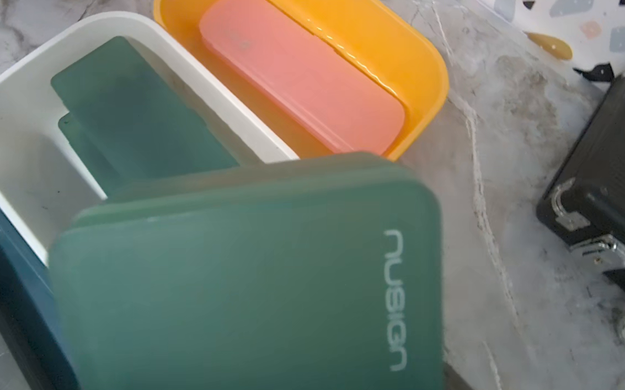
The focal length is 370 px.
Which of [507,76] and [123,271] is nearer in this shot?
[123,271]

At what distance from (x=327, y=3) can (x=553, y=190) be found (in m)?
0.262

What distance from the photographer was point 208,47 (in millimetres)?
346

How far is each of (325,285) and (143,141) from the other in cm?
24.1

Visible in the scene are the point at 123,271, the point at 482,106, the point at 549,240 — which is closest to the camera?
the point at 123,271

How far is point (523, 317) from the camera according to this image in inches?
12.90

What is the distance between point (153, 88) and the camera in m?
0.278

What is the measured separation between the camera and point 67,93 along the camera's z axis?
0.872ft

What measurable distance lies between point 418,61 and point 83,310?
12.72 inches

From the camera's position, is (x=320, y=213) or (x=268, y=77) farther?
(x=268, y=77)

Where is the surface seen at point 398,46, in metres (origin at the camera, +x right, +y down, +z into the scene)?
(0.076, -0.127, 0.337)

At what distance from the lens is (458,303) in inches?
12.70

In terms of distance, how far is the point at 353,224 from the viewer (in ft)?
0.216

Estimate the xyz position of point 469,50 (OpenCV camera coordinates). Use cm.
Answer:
(16.9, -14.9, 41.2)

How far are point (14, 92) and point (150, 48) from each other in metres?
0.107

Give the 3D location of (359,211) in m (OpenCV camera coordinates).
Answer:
(0.008, 0.002, 0.066)

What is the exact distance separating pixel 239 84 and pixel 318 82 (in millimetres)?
75

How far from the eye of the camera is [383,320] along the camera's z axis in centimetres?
7.1

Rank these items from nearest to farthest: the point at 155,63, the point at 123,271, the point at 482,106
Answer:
1. the point at 123,271
2. the point at 155,63
3. the point at 482,106

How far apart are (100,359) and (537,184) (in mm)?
395

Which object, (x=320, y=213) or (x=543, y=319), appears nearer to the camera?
(x=320, y=213)

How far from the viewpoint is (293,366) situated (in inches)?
2.79

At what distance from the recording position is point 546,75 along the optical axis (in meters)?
0.416
